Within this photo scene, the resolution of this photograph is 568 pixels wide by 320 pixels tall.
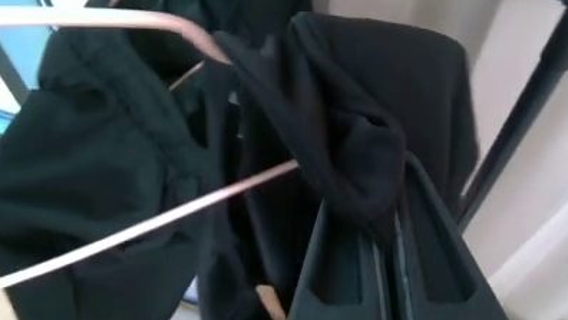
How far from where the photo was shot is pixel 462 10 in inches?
21.37

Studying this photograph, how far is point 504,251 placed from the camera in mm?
950

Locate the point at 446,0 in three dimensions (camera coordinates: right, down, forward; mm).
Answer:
(195, -190, 542)

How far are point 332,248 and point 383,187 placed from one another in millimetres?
20

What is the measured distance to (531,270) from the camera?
3.164ft

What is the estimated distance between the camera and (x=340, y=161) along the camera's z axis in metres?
0.12

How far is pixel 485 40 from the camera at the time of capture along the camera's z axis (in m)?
0.56

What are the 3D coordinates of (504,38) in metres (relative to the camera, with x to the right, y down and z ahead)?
(0.269, -0.150, 0.545)

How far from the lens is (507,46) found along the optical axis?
1.811 feet

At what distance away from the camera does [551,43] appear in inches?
11.23

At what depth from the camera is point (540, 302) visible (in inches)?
41.63

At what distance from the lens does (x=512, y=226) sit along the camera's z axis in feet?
2.82

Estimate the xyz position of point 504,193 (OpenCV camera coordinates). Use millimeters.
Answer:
(394, 58, 791)
